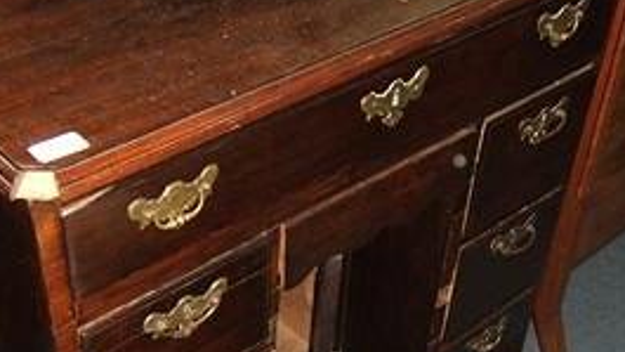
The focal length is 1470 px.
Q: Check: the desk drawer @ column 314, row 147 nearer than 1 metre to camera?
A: no
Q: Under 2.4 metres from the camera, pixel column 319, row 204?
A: yes
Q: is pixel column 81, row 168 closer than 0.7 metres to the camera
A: no
